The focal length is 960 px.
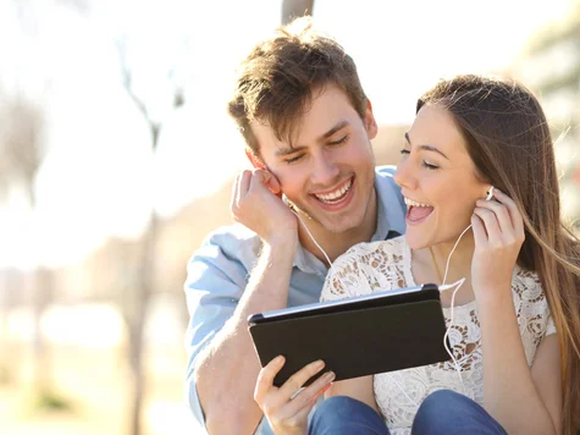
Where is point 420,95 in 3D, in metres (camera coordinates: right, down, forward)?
(0.44, -0.41, 3.24)

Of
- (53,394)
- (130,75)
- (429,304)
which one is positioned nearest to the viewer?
(429,304)

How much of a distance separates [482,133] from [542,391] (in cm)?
84

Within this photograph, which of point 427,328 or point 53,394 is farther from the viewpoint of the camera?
point 53,394

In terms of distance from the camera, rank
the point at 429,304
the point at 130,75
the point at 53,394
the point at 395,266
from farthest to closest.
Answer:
1. the point at 53,394
2. the point at 130,75
3. the point at 395,266
4. the point at 429,304

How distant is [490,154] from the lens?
120 inches

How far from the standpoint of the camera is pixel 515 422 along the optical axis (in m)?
2.88

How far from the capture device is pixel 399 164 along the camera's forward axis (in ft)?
10.3

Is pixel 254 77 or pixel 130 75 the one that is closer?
pixel 254 77

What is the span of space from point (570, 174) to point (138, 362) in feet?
60.6

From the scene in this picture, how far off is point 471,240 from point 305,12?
1.89m

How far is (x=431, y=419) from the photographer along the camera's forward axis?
267 cm

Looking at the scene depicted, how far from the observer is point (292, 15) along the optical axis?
4.75 metres

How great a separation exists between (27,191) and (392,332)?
1719 centimetres

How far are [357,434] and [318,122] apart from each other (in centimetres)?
132

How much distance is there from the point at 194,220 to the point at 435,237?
27193 millimetres

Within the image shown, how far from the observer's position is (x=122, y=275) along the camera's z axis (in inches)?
611

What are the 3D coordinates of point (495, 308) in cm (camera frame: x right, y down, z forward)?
(63, 28, 294)

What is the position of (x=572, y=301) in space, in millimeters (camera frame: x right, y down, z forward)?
(921, 273, 3133)

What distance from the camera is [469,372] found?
10.4ft

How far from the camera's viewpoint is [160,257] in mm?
11543

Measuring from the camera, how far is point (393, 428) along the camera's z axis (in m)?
3.16
